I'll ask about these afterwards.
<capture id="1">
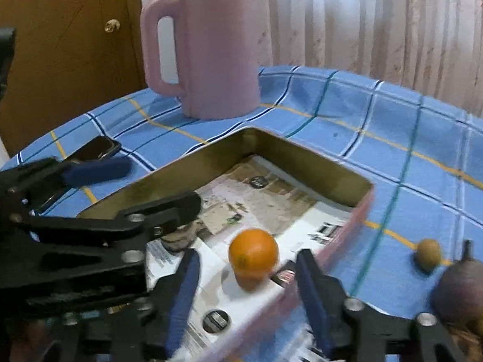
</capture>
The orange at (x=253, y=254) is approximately 3.1 cm in width.
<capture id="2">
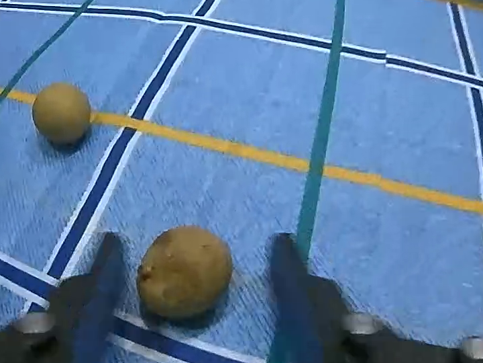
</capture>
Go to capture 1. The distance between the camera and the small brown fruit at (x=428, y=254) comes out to 15.8 cm.
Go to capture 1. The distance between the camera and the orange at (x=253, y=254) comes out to 15.0 cm.
